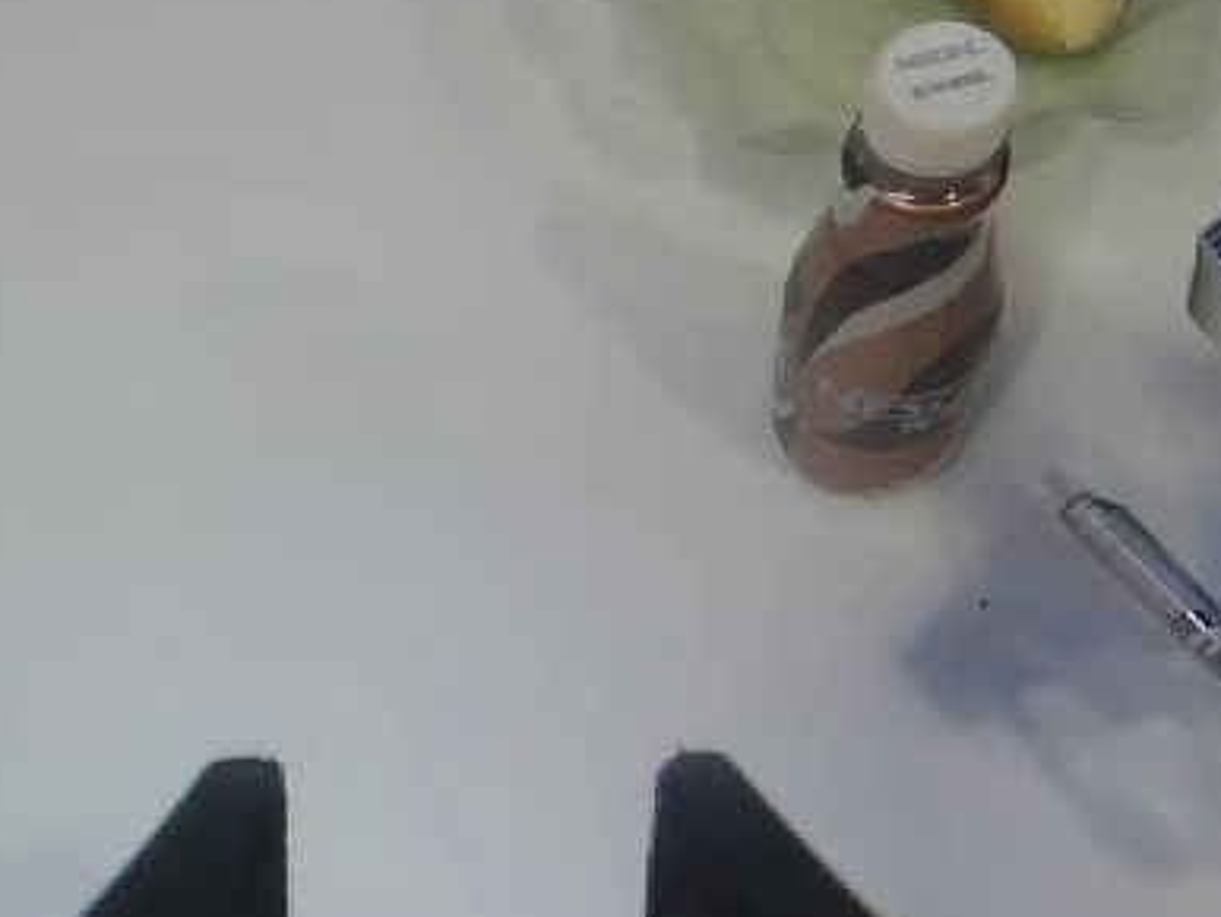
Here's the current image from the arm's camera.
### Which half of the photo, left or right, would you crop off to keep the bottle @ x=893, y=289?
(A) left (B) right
A

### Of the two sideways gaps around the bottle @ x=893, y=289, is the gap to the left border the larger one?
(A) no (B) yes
B

